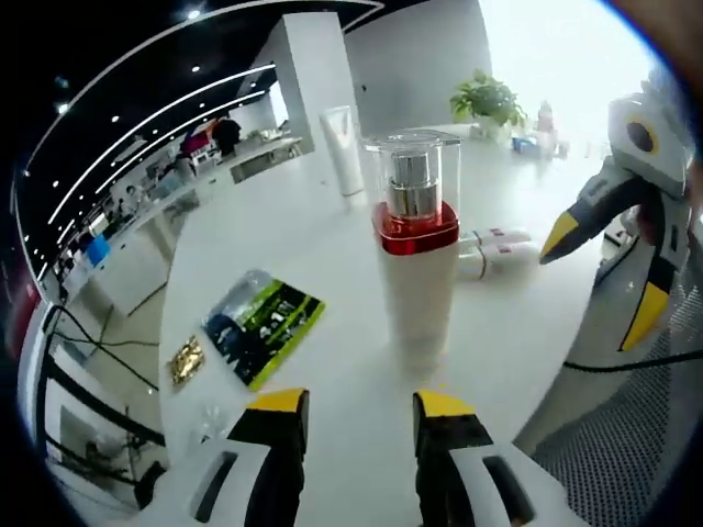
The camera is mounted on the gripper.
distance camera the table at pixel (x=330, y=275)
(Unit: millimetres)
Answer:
Roughly 280 millimetres
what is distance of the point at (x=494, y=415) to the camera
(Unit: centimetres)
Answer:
Roughly 13.4 centimetres
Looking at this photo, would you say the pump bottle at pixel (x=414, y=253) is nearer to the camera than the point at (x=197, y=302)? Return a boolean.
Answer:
True
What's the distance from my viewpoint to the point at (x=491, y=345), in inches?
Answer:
Roughly 7.0 inches
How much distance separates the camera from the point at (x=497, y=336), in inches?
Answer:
Roughly 7.1 inches
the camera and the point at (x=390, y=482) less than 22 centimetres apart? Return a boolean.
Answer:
True
